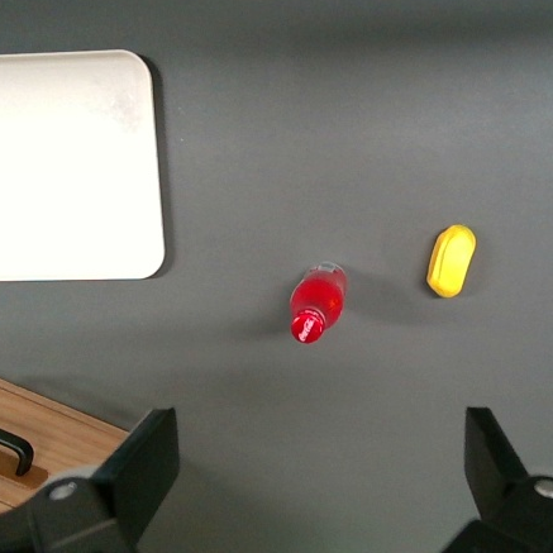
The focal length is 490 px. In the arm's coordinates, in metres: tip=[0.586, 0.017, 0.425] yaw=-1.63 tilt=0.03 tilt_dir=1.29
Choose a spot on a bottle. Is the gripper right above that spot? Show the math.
Bottle: at (320, 299)
Spot straight below the gripper: (351, 250)
Gap right in the image ≈ -0.027 m
Gap up in the image ≈ -0.032 m
Image right, in the arm's axes = (cos(yaw), sin(yaw)) = (cos(-1.63), sin(-1.63)) = (-0.059, -0.998)
Image up, in the arm's axes = (-sin(yaw), cos(yaw)) = (0.998, -0.059)
Move = gap right * image right + gap up * image up = -0.027 * (-0.059, -0.998) + (-0.032) * (0.998, -0.059) = (-0.030, 0.029) m
Target = tip + move = (0.586, 0.017) + (-0.030, 0.029) = (0.556, 0.046) m
Distance to move = sqrt((-0.030)^2 + 0.029^2) = 0.042 m
Lined up (within 0.02 m)? 0.042 >= 0.02, so no
